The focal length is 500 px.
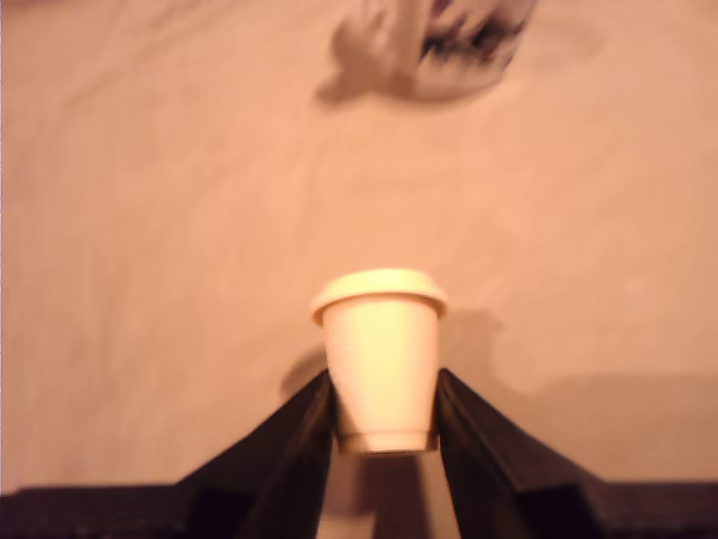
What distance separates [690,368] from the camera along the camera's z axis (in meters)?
0.167

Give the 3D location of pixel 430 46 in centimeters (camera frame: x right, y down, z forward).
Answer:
(3.1, -10.4, 23.2)

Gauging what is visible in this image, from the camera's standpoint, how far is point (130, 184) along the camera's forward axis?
7.77 inches

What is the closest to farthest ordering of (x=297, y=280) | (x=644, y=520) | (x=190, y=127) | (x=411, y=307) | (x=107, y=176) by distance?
1. (x=644, y=520)
2. (x=411, y=307)
3. (x=297, y=280)
4. (x=107, y=176)
5. (x=190, y=127)

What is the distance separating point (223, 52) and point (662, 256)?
8.71 inches

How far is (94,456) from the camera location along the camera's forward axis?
136mm

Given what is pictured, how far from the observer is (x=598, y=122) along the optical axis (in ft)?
0.799

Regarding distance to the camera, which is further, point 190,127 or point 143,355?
point 190,127

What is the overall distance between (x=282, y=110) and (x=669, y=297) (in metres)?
0.176

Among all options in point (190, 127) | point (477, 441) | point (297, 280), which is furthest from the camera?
point (190, 127)

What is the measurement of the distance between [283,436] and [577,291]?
0.428 feet

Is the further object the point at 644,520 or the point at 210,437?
the point at 210,437

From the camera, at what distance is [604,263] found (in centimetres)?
19.1

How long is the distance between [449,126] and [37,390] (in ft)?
0.623

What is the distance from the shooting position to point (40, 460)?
5.29 inches

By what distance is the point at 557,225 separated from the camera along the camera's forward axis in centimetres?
20.2

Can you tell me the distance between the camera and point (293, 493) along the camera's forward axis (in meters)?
0.088

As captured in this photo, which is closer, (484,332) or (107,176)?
(484,332)

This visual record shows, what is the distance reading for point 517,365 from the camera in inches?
6.41

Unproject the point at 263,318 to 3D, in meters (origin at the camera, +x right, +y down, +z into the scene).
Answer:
(-0.033, 0.015, 0.166)

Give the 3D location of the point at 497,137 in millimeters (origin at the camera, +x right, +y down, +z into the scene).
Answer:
(62, -62, 232)

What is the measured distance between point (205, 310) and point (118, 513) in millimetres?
114
